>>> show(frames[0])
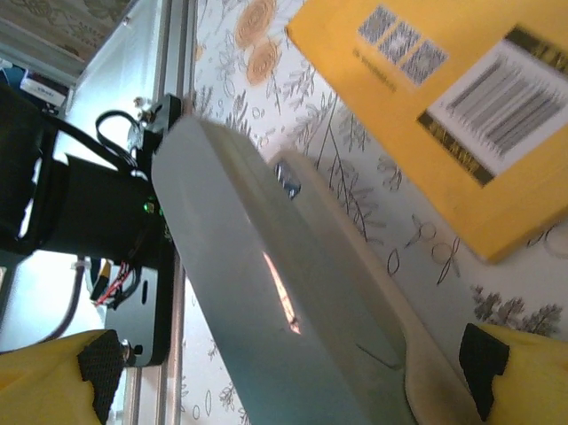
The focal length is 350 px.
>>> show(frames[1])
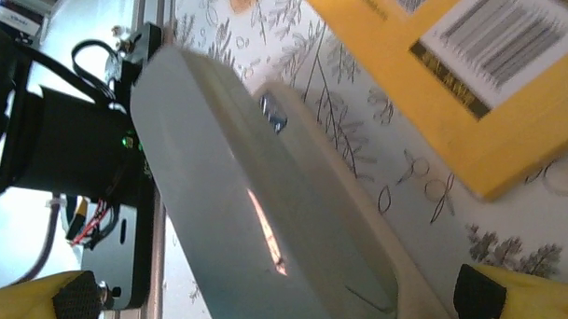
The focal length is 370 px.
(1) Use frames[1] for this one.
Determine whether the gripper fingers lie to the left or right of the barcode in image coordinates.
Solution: left
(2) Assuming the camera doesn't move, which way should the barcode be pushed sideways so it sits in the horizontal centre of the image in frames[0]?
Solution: left
